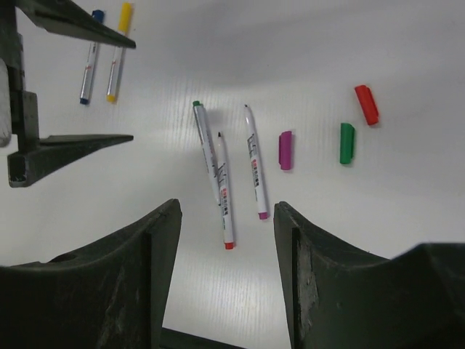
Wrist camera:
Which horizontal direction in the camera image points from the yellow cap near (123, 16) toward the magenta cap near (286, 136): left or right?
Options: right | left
right
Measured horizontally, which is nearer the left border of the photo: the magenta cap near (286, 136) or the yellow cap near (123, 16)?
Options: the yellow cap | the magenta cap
the yellow cap
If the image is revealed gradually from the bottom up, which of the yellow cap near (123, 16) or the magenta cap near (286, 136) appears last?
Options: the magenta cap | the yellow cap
the yellow cap
